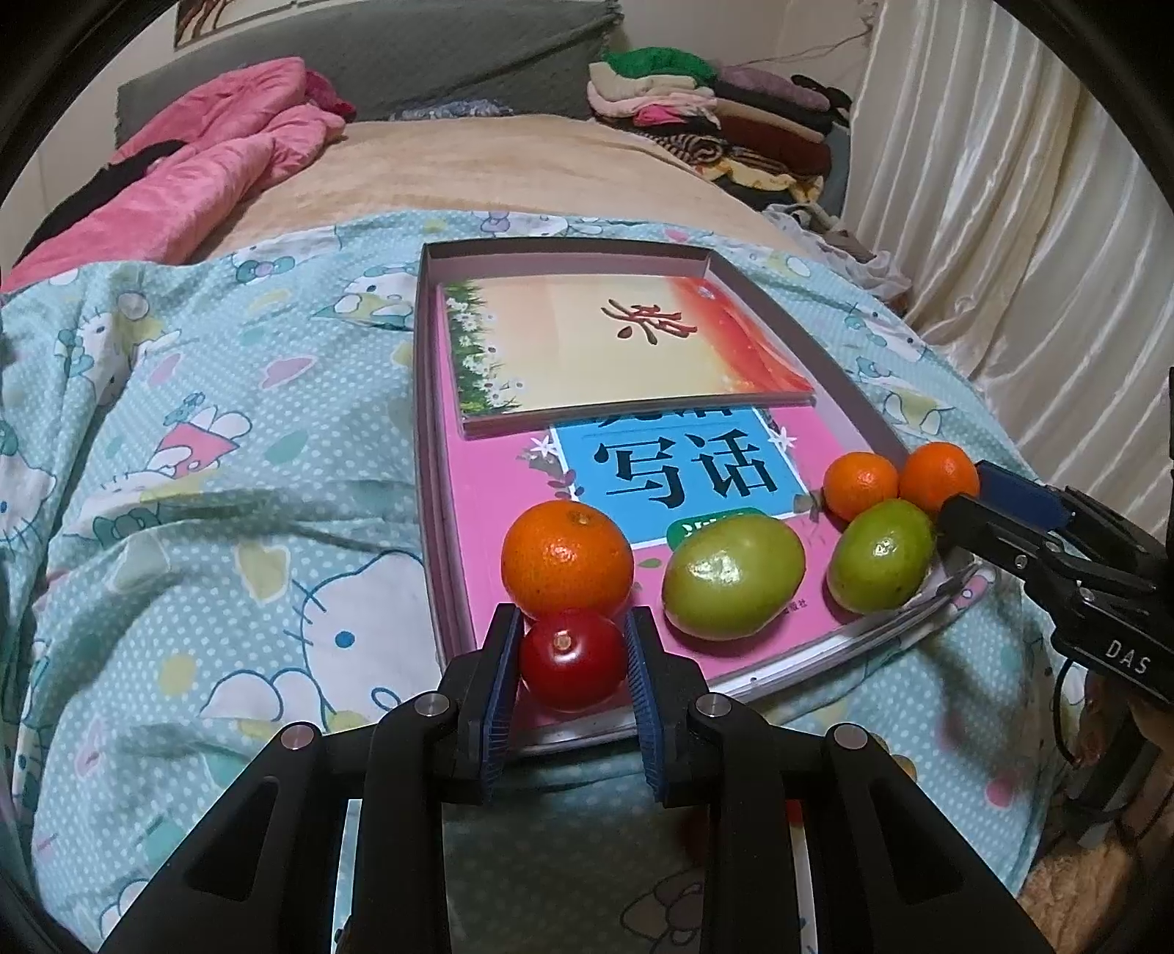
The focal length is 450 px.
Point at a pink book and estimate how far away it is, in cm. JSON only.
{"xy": [478, 544], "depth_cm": 16.3}
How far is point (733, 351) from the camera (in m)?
0.251
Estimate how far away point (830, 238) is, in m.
1.091
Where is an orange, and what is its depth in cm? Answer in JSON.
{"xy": [566, 557], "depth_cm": 12.6}
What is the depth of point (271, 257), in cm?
26.9
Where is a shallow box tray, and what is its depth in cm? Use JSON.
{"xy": [789, 326], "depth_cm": 26.1}
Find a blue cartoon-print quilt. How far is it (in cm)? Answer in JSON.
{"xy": [220, 513], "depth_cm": 13.8}
